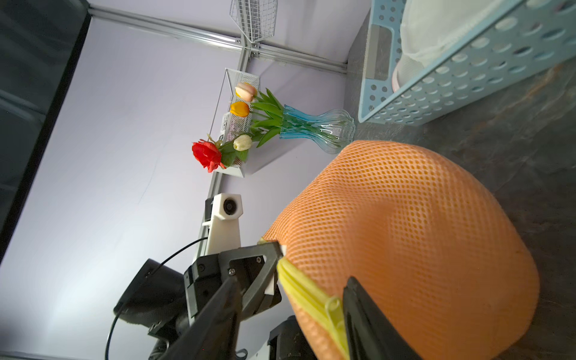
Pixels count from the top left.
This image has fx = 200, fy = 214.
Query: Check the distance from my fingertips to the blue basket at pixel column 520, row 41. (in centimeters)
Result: The blue basket at pixel column 520, row 41 sits 20.0 centimeters from the gripper's fingertips.
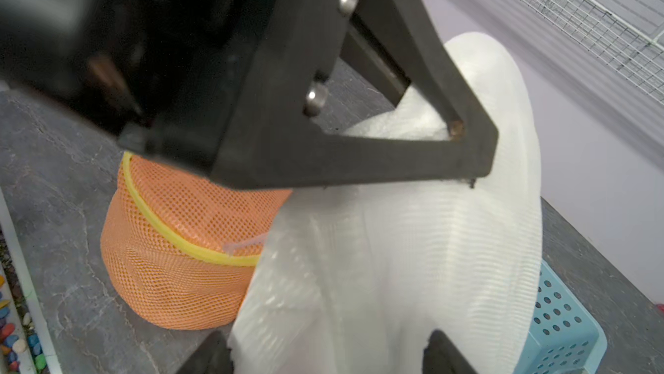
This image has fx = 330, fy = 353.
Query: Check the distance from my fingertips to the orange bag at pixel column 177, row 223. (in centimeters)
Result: The orange bag at pixel column 177, row 223 sits 19.2 centimeters from the gripper's fingertips.
